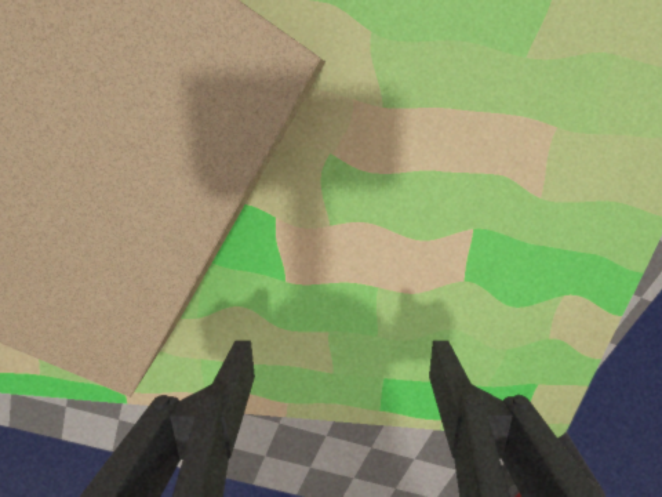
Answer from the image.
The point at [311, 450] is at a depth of 30.4 cm.
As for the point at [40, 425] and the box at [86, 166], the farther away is the point at [40, 425].
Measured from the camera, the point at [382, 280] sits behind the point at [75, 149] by 8.8 cm.
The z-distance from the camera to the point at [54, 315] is 18.5 cm.
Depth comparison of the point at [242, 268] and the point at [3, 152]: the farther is the point at [242, 268].
